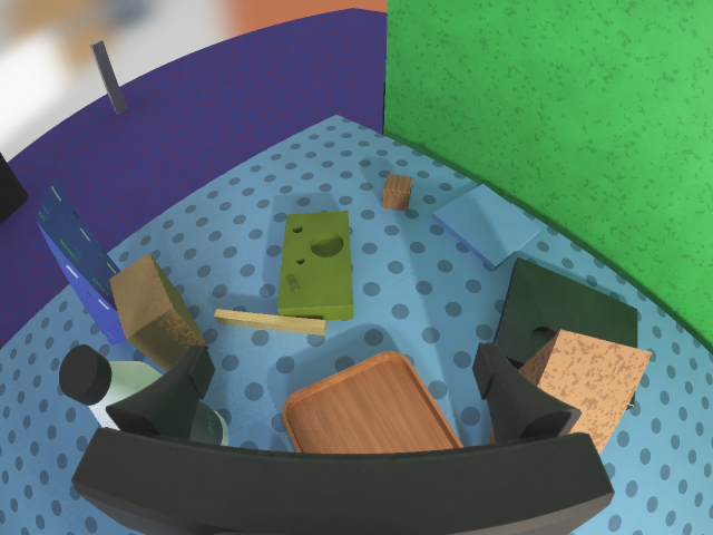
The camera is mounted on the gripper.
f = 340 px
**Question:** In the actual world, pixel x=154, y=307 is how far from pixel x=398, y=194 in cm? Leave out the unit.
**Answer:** 29.5

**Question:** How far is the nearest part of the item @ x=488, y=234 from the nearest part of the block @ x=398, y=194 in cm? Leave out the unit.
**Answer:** 3.1

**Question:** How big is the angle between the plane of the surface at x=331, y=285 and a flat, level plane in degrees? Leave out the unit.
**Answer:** 0

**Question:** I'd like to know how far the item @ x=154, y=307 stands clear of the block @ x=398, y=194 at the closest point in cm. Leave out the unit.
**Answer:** 26.3

